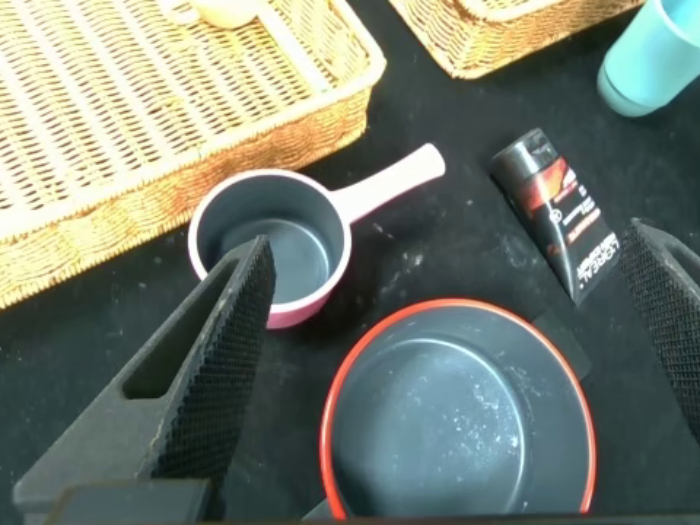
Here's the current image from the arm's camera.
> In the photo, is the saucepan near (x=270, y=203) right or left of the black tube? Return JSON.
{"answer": "left"}
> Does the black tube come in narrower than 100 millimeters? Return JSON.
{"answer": true}
